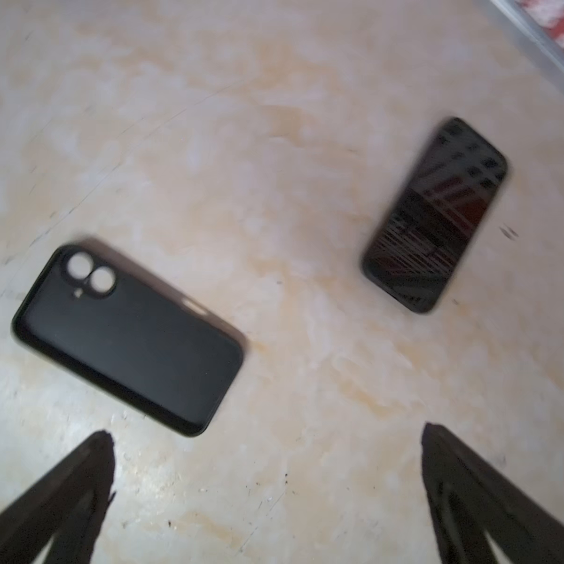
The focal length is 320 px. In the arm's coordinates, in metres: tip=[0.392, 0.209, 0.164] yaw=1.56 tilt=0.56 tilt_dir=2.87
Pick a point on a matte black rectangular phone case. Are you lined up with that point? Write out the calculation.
Matte black rectangular phone case: at (141, 343)
Going straight down, the gripper lands at: (234, 360)
Offset right in the picture ~ -0.068 m
Offset up in the picture ~ 0.014 m
Picture right, in the arm's axes = (cos(yaw), sin(yaw)) = (cos(1.56), sin(1.56)) = (0.011, 1.000)
Picture up, in the arm's axes = (-sin(yaw), cos(yaw)) = (-1.000, 0.011)
Move = offset right * picture right + offset up * picture up = -0.068 * (0.011, 1.000) + 0.014 * (-1.000, 0.011) = (-0.015, -0.068) m
Goal = tip + move = (0.392, 0.209) + (-0.015, -0.068) = (0.377, 0.141) m
Length of the move = sqrt((-0.015)**2 + (-0.068)**2) = 0.070 m
Lined up (within 0.02 m)? 0.070 >= 0.02, so no
